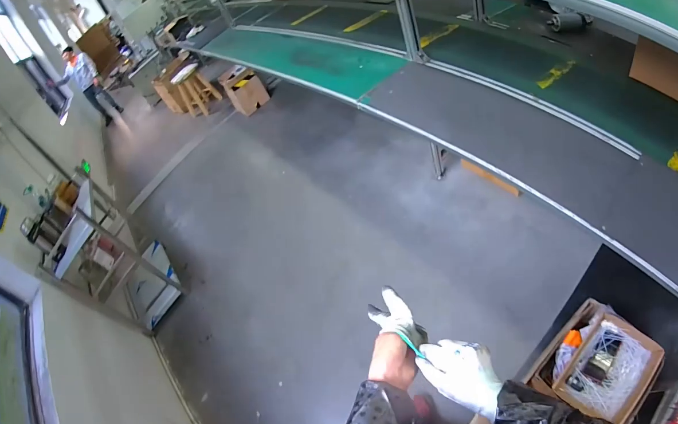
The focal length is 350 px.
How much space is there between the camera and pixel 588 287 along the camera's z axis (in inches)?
48.80

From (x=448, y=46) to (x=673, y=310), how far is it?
59.57 inches

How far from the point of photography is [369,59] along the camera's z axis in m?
1.395

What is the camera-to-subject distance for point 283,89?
9.478 feet

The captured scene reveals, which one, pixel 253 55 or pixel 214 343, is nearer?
pixel 214 343

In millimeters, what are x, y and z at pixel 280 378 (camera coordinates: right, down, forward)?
(-302, 755, 1511)

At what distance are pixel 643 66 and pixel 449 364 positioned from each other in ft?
4.077

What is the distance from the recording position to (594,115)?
2.794ft

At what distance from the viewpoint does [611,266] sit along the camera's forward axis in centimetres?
120.6

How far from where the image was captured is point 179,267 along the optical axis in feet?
7.125

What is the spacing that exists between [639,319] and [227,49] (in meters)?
3.039

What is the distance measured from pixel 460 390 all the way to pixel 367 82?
3.846ft

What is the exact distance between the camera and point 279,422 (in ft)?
4.614

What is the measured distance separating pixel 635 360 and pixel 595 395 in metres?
0.173

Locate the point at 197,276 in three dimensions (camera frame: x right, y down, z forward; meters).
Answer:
(-0.875, 0.355, 2.012)

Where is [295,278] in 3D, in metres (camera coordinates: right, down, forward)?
(-0.220, 0.321, 1.715)

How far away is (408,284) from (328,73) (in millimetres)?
980

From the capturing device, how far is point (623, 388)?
0.685 metres

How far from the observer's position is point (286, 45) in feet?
6.134
